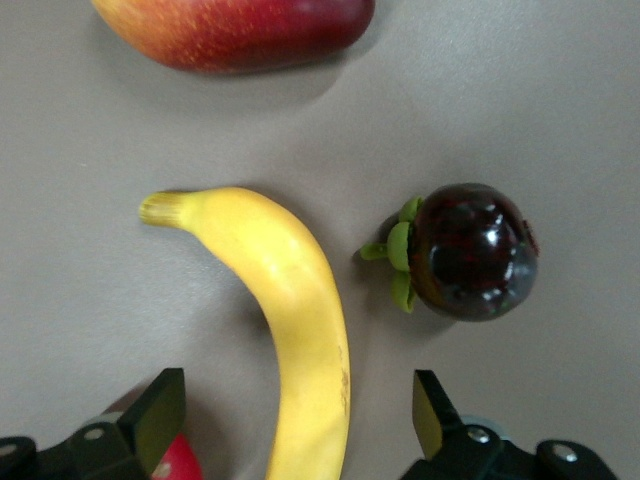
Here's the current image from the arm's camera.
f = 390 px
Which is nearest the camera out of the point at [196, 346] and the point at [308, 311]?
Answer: point at [308, 311]
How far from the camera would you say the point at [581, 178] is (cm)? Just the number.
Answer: 20.5
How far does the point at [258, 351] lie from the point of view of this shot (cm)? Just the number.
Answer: 20.8
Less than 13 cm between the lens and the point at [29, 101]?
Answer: Nope
